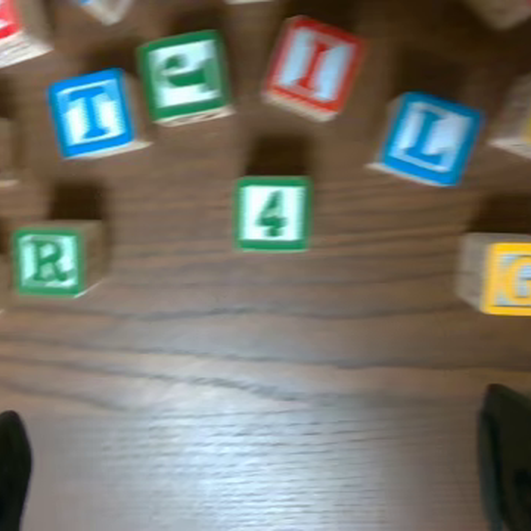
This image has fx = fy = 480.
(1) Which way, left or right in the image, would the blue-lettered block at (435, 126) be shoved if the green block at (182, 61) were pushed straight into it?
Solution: Right
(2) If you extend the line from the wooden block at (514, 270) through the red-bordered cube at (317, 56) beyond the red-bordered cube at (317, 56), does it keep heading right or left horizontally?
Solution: Left
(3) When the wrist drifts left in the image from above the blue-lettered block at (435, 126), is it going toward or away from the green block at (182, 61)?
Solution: Toward
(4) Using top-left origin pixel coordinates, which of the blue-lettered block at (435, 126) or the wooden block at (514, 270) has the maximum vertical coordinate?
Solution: The wooden block
